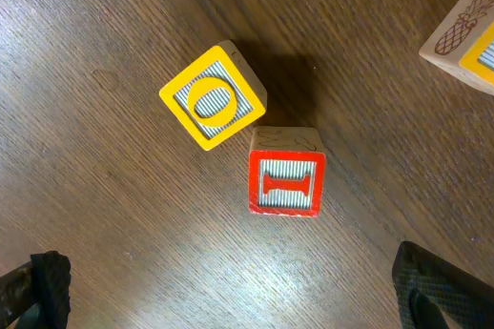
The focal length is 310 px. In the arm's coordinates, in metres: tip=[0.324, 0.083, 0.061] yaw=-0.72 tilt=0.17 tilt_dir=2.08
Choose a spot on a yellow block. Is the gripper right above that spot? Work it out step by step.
Yellow block: at (228, 76)
Where the gripper would land: (241, 170)
Offset right in the image ≈ -0.004 m
Offset up in the image ≈ 0.053 m
Image right, in the arm's axes = (cos(yaw), sin(yaw)) = (cos(-0.72), sin(-0.72)) = (0.752, -0.659)
Image up, in the arm's axes = (-sin(yaw), cos(yaw)) = (0.659, 0.752)
Move = offset right * image right + offset up * image up = -0.004 * (0.752, -0.659) + 0.053 * (0.659, 0.752) = (0.032, 0.042) m
Target = tip + move = (0.324, 0.083) + (0.032, 0.042) = (0.356, 0.125) m
Length of the move = sqrt(0.032^2 + 0.042^2) = 0.053 m
Lined up (within 0.02 m)? 0.053 >= 0.02, so no
